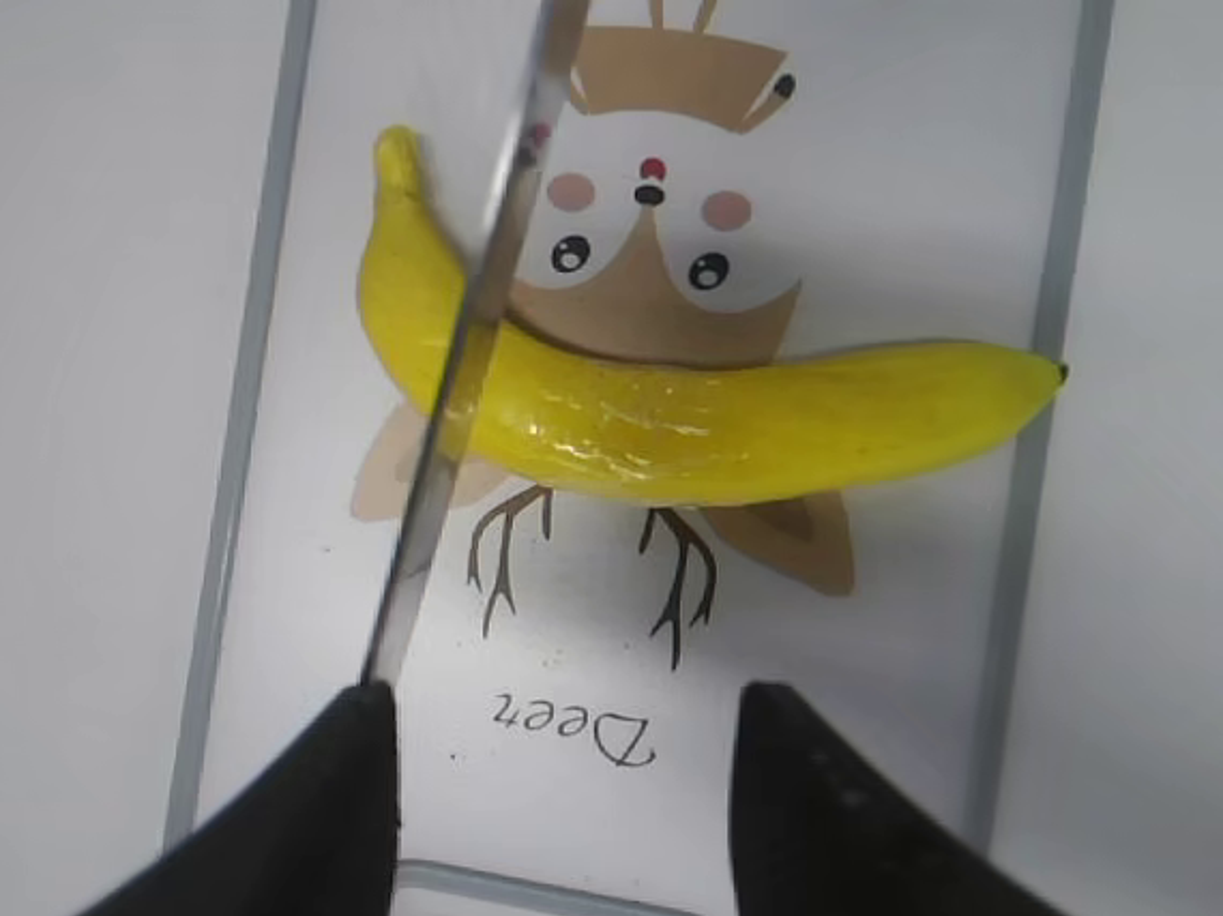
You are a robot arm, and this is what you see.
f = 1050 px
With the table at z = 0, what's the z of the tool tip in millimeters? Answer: 178 mm.
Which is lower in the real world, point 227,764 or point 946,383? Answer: Point 227,764.
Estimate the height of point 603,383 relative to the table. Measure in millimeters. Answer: 38 mm.
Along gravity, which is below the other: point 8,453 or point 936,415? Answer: Point 8,453.
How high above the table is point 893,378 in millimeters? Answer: 39 mm.
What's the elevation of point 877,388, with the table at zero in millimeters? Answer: 40 mm.
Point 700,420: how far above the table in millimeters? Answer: 41 mm.
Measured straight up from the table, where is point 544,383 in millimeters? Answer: 39 mm.
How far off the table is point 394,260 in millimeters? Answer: 33 mm.
